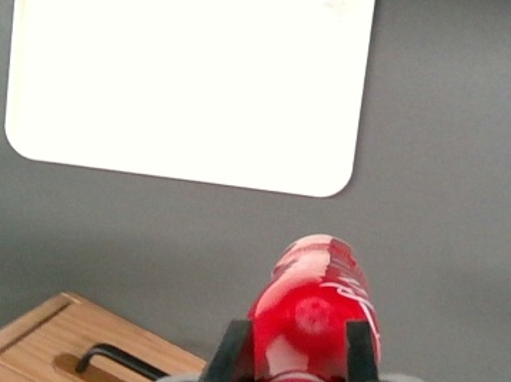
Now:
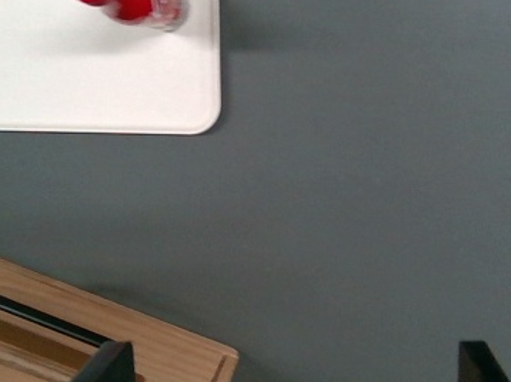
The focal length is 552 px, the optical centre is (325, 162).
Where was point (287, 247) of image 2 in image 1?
[397, 320]
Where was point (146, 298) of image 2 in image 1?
hidden
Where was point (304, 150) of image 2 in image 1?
[428, 224]
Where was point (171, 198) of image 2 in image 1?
hidden
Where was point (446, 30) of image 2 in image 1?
out of view
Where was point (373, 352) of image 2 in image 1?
out of view
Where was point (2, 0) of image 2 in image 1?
[144, 41]
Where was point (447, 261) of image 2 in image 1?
out of view
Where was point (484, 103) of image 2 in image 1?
out of view
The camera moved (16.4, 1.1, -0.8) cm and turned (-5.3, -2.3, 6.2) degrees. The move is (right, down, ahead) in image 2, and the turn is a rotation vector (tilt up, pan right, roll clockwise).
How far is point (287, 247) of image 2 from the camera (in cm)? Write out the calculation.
Same point in image 1: (397, 320)
Lens distortion: small
With the camera's turn undone = (397, 320) rotated by (5.3, 2.3, -6.2) degrees = (432, 257)
Shift in x = 432 − 287 = 145 px
Pixels from centre = 432 − 325 = 107 px
Depth = (focal length × move right − pixels from centre × move ahead) / shift = (552 × 16.4 − 107 × (-0.8)) / 145 = (9052.8 − (-85.6)) / 145 = 9138.4 / 145 = 63.0 cm
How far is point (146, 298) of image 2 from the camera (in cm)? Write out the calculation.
Same point in image 1: hidden, so can't triangulate
Depth ≈ 65.1 cm
